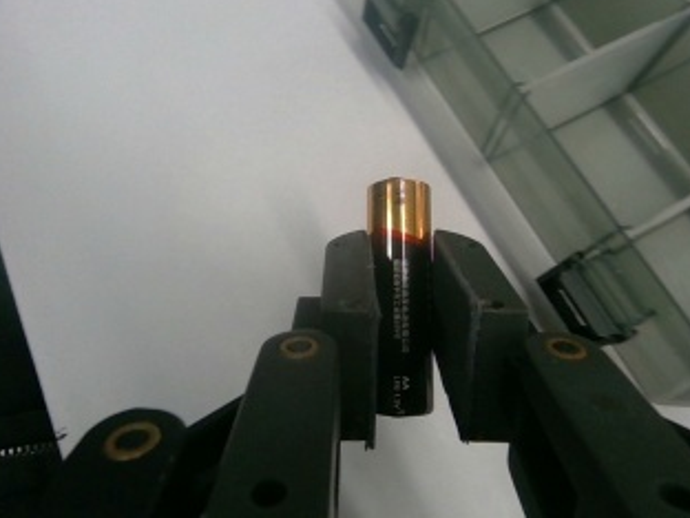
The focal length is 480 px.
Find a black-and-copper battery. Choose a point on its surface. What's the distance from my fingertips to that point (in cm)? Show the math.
Where the fingertips would meet: pixel (393, 280), depth ~ 11.2 cm
Black-and-copper battery: pixel (399, 195), depth ~ 9.3 cm
Forward = object depth - fingertip depth = 9.3 - 11.2 = -1.9 cm
Right of the fingertips ~ 0.0 cm
Down from the fingertips ~ -1.7 cm
Straight-line distance = sqrt(forward**2 + right**2 + down**2) = sqrt((-1.9)**2 + 0.0**2 + (-1.7)**2) = 2.5 cm
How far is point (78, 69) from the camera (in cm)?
18.9
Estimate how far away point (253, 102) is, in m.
0.18
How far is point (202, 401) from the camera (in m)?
0.15
